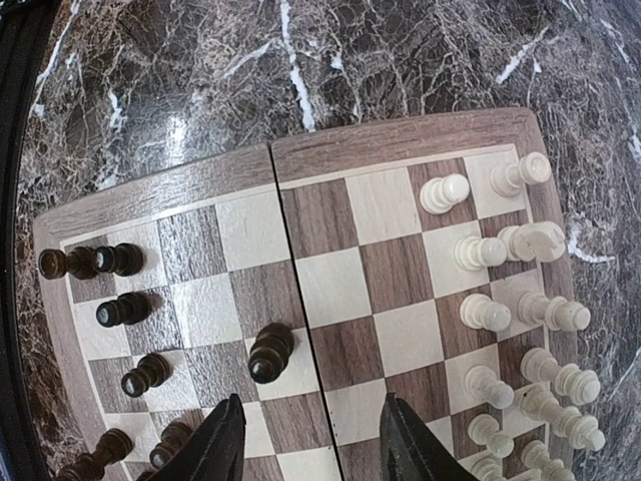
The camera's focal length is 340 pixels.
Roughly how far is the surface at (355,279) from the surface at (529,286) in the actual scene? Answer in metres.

about 0.091 m

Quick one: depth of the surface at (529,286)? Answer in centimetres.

about 14.8 cm

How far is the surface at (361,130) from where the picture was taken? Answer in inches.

about 5.9 in

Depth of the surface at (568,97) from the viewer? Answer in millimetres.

about 177 mm

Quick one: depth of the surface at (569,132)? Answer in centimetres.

about 17.6 cm

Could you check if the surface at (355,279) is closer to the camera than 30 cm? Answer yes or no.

yes

